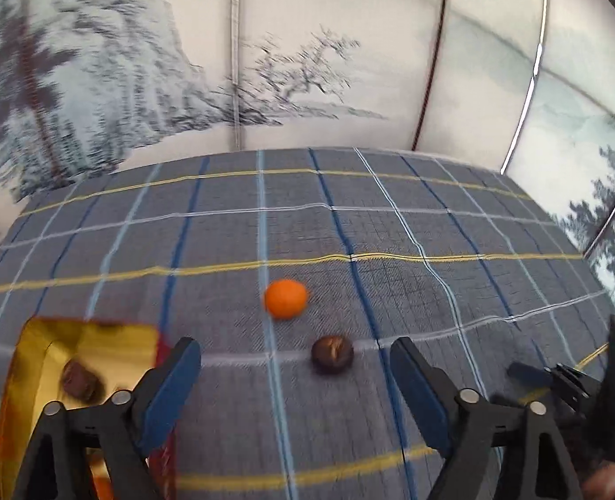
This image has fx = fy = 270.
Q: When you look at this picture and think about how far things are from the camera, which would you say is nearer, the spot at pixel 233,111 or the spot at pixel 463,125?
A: The nearer to the camera, of the spot at pixel 233,111 and the spot at pixel 463,125, is the spot at pixel 233,111.
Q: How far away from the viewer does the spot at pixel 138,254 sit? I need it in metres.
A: The scene depth at the spot at pixel 138,254 is 0.300 m.
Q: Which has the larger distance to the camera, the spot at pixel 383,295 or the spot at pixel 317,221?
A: Of the spot at pixel 383,295 and the spot at pixel 317,221, the one sitting further away is the spot at pixel 317,221.
